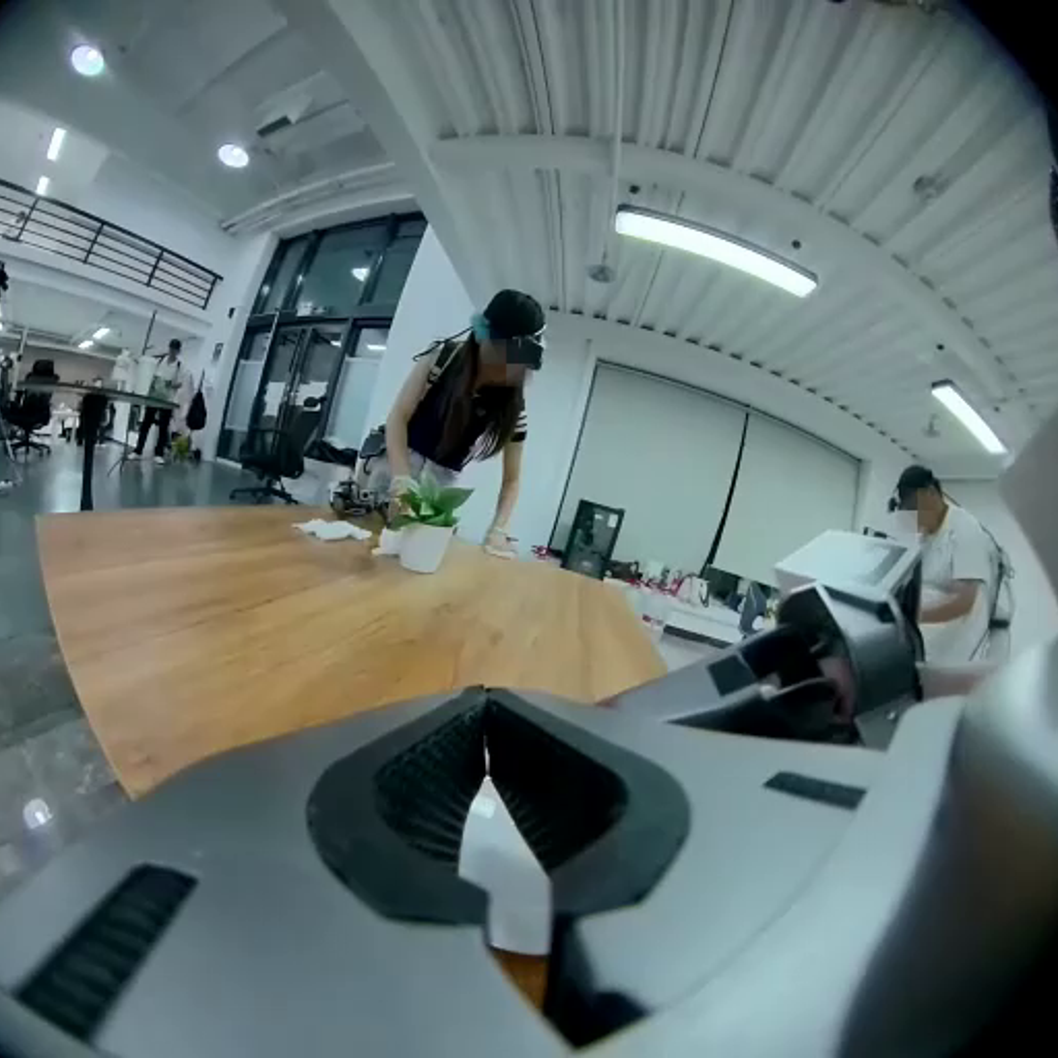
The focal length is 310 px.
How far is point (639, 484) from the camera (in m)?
3.143
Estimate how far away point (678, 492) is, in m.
3.056
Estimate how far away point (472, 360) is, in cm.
86.8
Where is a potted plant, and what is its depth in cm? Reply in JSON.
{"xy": [428, 505], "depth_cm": 56.7}
